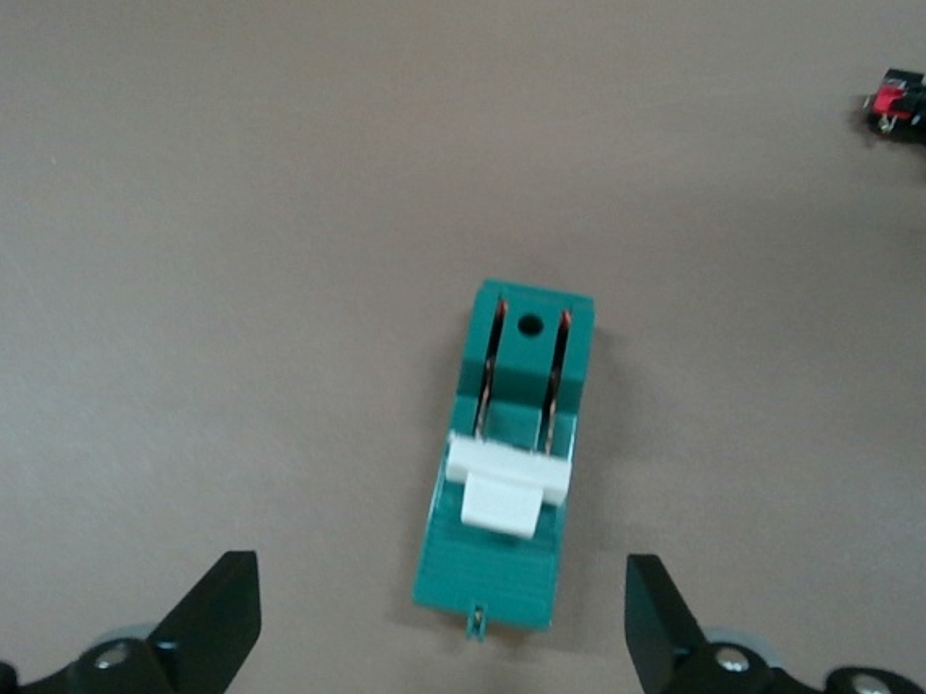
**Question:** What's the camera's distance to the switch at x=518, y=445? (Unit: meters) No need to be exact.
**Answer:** Roughly 0.20m.

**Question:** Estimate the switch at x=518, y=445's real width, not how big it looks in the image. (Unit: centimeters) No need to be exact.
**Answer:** That'd be about 4cm.

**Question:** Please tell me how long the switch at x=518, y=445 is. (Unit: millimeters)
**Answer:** I'd put the switch at x=518, y=445 at 112mm.

